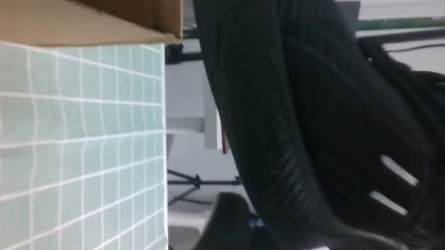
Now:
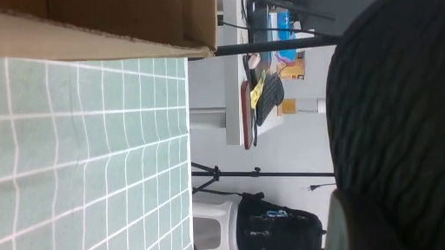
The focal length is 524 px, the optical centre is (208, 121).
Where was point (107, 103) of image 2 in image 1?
[84, 92]
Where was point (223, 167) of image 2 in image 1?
[204, 176]
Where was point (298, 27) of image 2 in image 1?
hidden
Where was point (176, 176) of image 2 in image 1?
[151, 169]
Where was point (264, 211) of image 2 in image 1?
[244, 220]
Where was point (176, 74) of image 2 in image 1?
[153, 72]
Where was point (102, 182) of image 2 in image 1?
[79, 164]
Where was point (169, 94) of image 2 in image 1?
[145, 90]
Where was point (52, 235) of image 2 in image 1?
[30, 206]
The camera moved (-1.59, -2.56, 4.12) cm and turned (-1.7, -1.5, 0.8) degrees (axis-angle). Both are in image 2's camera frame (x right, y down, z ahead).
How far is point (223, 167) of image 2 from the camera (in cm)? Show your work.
Match in image 1: (204, 176)
Lens distortion: small
Without the rotation = (204, 176) rotated by (1.7, 1.5, -0.8) degrees = (218, 160)
Shift in y = 160 - 167 = -7 px, too small to triangulate
Depth by eye ≈ 216.4 cm
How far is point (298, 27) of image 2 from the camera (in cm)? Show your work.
Match in image 1: hidden, so can't triangulate
Depth by eye ≈ 169.3 cm
